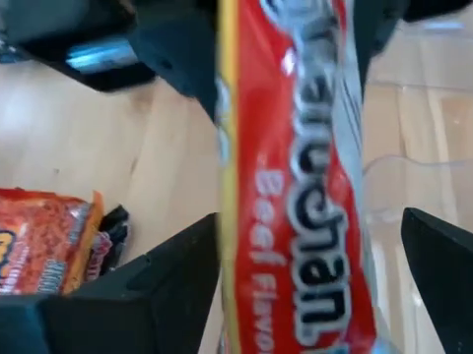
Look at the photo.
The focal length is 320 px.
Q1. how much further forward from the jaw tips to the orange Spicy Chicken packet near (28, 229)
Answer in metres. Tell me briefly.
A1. About 0.126 m, forward only.

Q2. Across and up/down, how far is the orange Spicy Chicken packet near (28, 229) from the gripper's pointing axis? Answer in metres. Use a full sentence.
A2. The gripper should go 0.208 m to the left and 0.073 m down.

